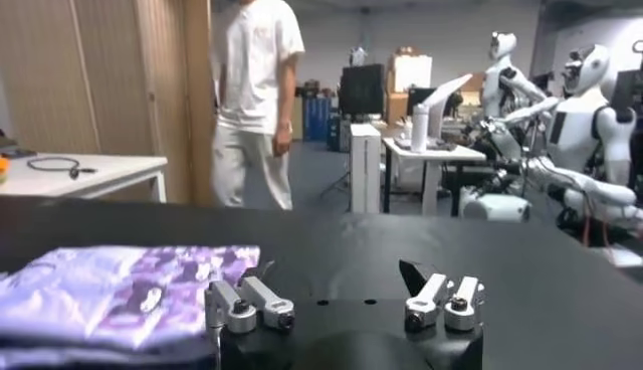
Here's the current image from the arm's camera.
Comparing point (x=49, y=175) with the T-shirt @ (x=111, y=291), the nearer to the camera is the T-shirt @ (x=111, y=291).
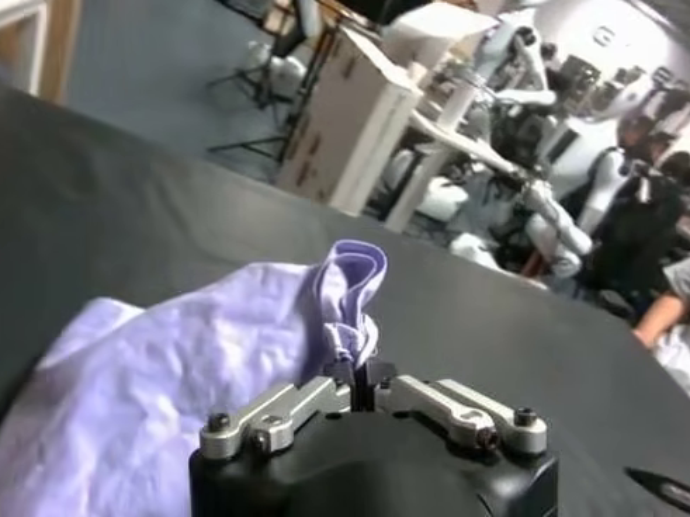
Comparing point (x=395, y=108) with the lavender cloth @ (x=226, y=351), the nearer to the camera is the lavender cloth @ (x=226, y=351).
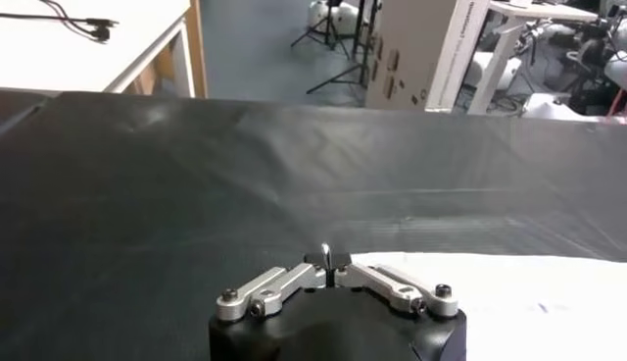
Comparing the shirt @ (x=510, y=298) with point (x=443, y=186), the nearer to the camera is the shirt @ (x=510, y=298).
